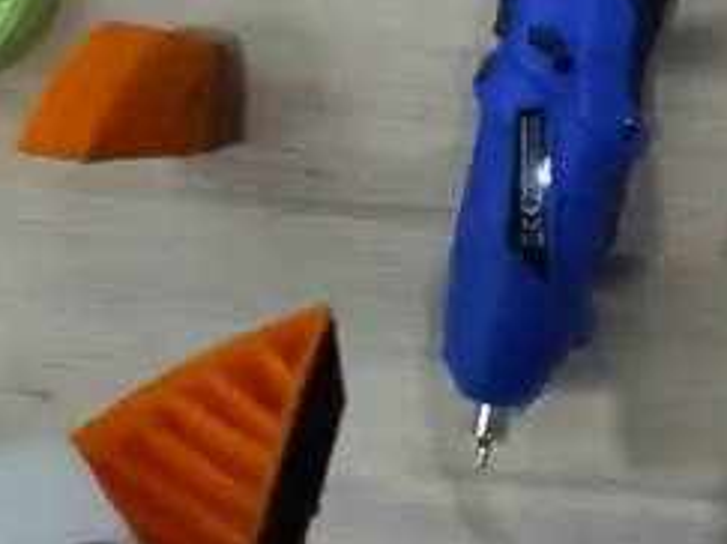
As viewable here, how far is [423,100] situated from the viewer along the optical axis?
0.38 metres

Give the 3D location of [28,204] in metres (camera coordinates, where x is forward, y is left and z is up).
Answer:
(0.414, 0.114, 0.024)

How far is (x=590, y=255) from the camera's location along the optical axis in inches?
13.24

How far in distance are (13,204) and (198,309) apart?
2.92 inches

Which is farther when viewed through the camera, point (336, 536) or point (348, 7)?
point (336, 536)

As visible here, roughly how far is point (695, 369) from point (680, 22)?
4.66 inches

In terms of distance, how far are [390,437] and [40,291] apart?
134 mm

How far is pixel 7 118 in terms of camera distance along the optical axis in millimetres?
412

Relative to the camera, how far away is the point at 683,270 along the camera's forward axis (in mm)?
362

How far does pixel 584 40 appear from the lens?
32.2cm

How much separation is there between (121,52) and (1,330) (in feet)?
0.45

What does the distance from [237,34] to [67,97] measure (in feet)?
0.27

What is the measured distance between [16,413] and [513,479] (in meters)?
0.18

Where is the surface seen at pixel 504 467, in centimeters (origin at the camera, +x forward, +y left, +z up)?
(38.7, -5.0, -7.0)

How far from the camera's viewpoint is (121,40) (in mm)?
338

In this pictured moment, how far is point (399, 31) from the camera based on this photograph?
1.230ft

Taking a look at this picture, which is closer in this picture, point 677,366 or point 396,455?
point 677,366

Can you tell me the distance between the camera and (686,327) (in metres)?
0.36

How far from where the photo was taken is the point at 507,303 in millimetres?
333

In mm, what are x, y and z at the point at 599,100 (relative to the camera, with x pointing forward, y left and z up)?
(325, -71, 52)
